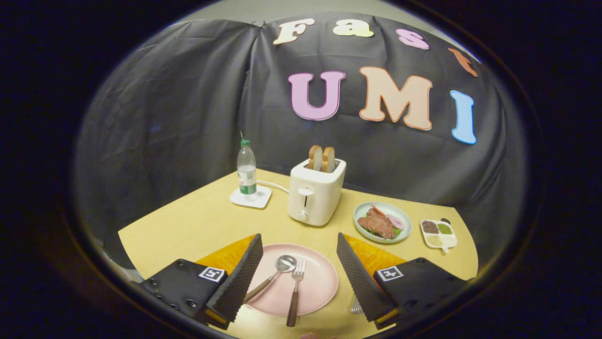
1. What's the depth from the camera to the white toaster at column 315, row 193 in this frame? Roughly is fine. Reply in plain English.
Maybe 0.38m.
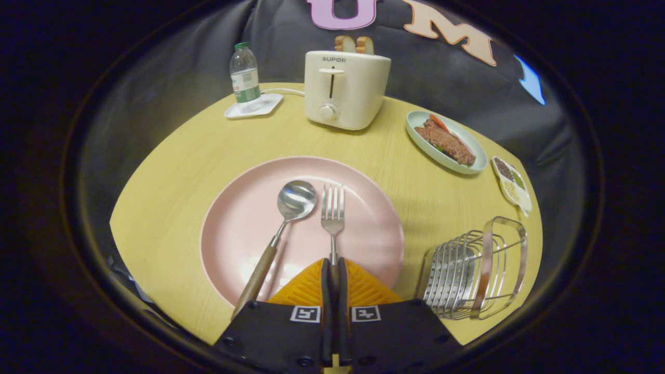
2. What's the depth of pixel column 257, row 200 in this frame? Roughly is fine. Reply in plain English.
Maybe 0.19m.
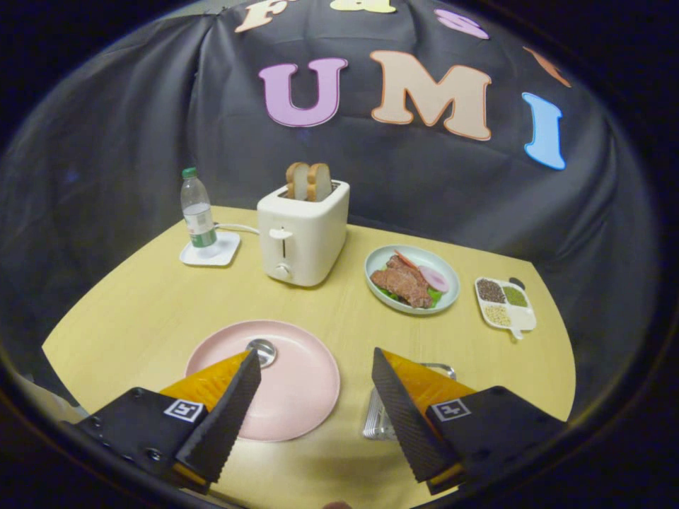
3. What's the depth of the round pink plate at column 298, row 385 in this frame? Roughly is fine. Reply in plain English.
Maybe 0.25m.
